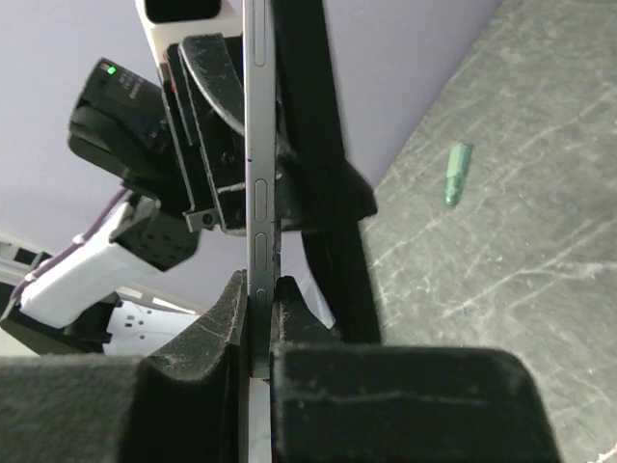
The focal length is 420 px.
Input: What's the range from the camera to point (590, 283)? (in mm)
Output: 364 millimeters.
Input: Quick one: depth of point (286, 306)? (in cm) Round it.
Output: The depth is 11 centimeters.
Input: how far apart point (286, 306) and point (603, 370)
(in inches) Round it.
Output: That's roughly 13 inches.
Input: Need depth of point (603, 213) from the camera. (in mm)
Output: Close to 374 millimeters.
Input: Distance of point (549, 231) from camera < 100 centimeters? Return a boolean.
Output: true
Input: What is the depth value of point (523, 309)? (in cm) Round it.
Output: Its depth is about 41 centimeters.
